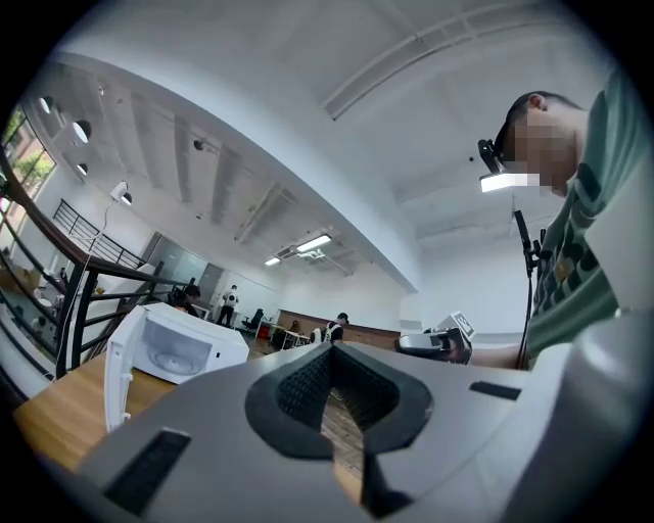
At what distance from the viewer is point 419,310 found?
2.324 meters

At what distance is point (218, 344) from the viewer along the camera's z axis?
1.581ft

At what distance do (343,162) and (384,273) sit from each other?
2581 mm

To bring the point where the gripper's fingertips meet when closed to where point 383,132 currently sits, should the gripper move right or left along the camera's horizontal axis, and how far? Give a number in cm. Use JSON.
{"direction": "right", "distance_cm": 68.1}

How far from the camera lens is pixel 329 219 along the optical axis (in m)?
1.444

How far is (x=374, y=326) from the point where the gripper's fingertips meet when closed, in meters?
3.314

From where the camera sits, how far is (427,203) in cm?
215.7

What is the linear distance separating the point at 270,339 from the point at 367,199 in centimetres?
567.0

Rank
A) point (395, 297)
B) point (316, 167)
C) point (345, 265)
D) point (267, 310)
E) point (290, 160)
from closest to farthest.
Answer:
point (290, 160) → point (316, 167) → point (395, 297) → point (345, 265) → point (267, 310)

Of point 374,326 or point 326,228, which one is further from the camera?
point 326,228

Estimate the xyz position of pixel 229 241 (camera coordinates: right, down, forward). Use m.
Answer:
(-3.795, -0.912, 5.297)

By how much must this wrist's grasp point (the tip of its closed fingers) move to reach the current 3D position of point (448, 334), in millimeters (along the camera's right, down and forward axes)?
(203, 69, 111)

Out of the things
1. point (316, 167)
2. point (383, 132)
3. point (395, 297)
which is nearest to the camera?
point (316, 167)

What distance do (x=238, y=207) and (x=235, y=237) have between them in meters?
1.824

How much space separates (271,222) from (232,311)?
309.1 cm

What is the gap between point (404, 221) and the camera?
237.5cm

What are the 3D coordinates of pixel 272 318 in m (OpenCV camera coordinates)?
(-2.197, 2.054, 5.656)

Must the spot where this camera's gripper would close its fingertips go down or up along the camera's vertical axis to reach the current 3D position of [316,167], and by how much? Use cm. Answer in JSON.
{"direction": "up", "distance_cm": 93.6}

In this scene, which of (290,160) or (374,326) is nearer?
(290,160)

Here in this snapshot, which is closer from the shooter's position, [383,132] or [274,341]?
[383,132]

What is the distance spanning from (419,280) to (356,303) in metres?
1.614

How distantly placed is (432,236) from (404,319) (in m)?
1.566

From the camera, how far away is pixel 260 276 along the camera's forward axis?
578.1 cm

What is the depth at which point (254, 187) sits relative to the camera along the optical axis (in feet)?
10.257

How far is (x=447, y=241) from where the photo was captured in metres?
2.498

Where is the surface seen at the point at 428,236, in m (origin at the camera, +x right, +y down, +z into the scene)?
(1.801, -0.525, 2.501)

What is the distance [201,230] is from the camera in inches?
185.42
